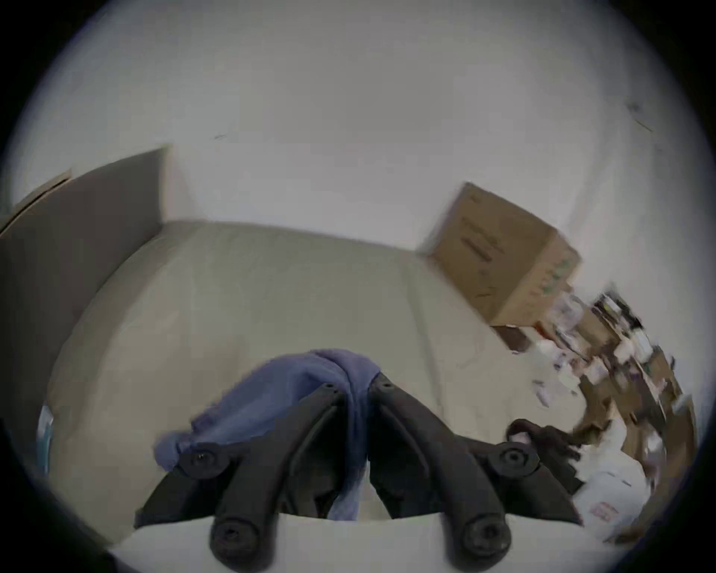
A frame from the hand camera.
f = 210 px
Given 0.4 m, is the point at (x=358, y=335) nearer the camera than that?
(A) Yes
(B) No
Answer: B
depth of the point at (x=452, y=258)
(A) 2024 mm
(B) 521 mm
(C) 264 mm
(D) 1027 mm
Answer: D
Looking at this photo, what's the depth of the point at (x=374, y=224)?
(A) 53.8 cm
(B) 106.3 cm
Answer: B
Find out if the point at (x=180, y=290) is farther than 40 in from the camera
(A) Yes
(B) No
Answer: B
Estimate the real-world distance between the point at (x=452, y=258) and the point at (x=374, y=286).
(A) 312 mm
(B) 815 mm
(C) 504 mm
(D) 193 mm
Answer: C
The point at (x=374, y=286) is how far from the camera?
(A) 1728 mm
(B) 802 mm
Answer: B
